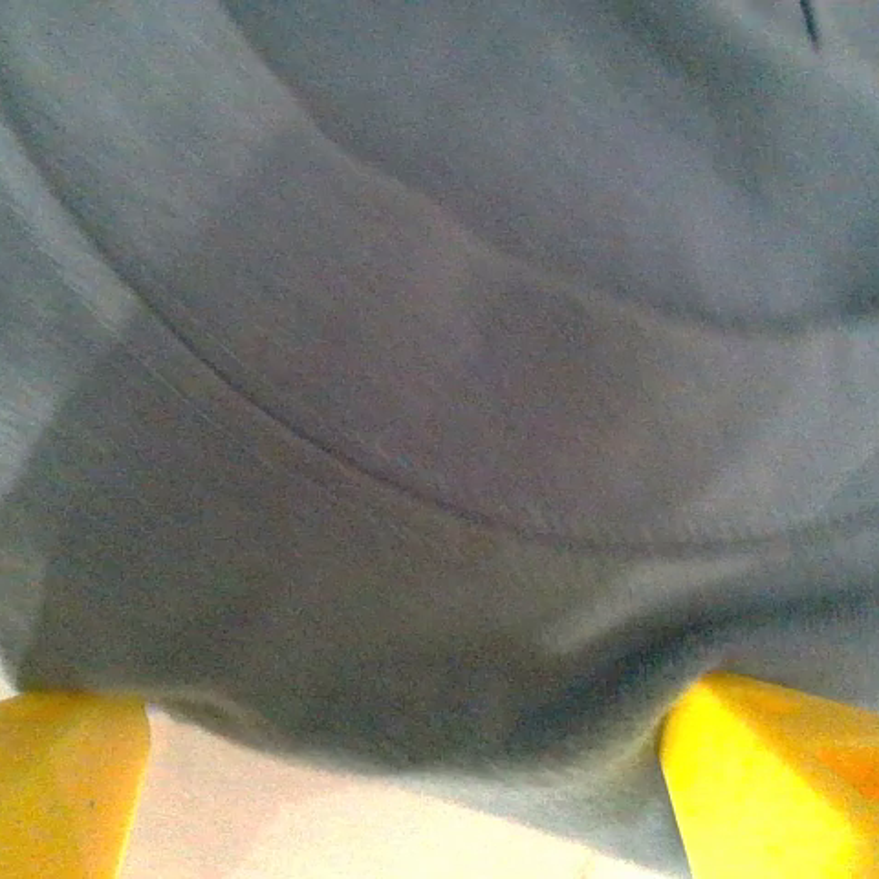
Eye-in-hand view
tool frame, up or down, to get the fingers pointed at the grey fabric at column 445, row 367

up

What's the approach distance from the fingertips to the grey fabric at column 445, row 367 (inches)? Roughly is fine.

1 inch

